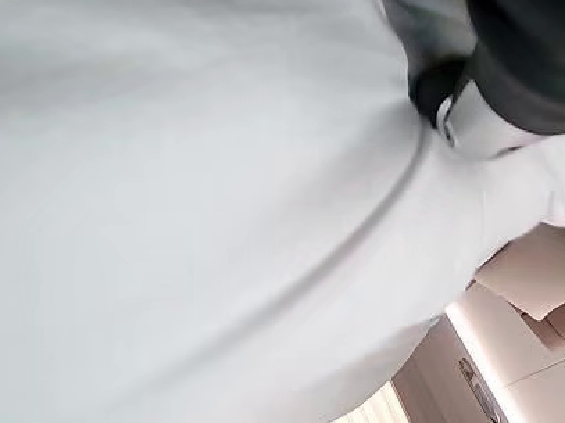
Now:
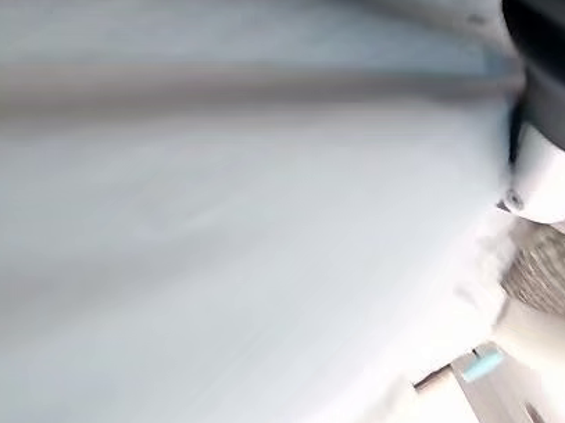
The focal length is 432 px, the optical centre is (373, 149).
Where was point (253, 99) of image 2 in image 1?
out of view
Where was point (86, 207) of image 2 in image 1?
out of view
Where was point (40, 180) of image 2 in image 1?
out of view
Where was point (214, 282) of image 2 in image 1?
out of view
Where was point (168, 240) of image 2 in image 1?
out of view
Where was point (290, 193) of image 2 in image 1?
out of view
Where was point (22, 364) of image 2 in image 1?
out of view
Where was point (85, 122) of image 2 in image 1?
out of view
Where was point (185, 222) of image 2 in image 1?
out of view
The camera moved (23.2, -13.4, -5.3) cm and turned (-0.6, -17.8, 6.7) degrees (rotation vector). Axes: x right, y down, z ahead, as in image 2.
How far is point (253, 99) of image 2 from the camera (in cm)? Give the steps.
Same point in image 1: out of view, so can't triangulate
Estimated depth ≈ 11.0 cm
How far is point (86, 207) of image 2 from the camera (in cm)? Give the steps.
Same point in image 1: out of view, so can't triangulate
Estimated depth ≈ 9.5 cm
